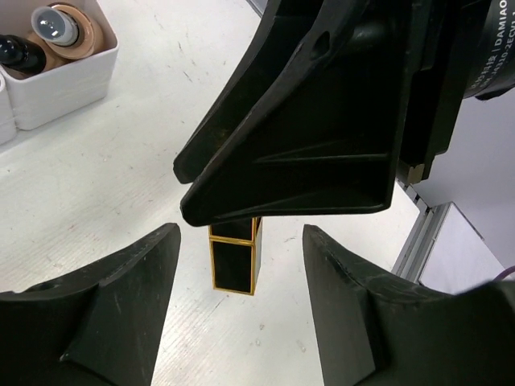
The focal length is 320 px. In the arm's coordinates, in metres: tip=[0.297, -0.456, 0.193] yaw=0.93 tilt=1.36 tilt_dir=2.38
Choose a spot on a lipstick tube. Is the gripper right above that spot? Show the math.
Lipstick tube: at (233, 265)
Going straight down, the gripper lands at: (240, 231)
Error right in the picture ≈ 0.002 m
Error up in the picture ≈ -0.014 m
Picture right, in the arm's axes = (cos(yaw), sin(yaw)) = (cos(0.93), sin(0.93)) = (0.598, 0.802)
Picture up, in the arm's axes = (-sin(yaw), cos(yaw)) = (-0.802, 0.598)
Move = error right * picture right + error up * picture up = 0.002 * (0.598, 0.802) + (-0.014) * (-0.802, 0.598) = (0.012, -0.007) m
Goal = tip + move = (0.297, -0.456) + (0.012, -0.007) = (0.309, -0.463) m
Distance to move = sqrt(0.012^2 + (-0.007)^2) = 0.014 m
Lined up (within 0.02 m)? 0.014 < 0.02, so yes
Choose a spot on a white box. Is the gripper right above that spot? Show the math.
White box: at (60, 84)
Going straight down, the gripper lands at: (240, 231)
Error right in the picture ≈ -0.107 m
Error up in the picture ≈ 0.138 m
Picture right, in the arm's axes = (cos(yaw), sin(yaw)) = (cos(0.93), sin(0.93)) = (0.598, 0.802)
Picture up, in the arm's axes = (-sin(yaw), cos(yaw)) = (-0.802, 0.598)
Move = error right * picture right + error up * picture up = -0.107 * (0.598, 0.802) + 0.138 * (-0.802, 0.598) = (-0.175, -0.003) m
Goal = tip + move = (0.297, -0.456) + (-0.175, -0.003) = (0.122, -0.459) m
Distance to move = sqrt((-0.175)^2 + (-0.003)^2) = 0.175 m
Lined up (within 0.02 m)? 0.175 >= 0.02, so no
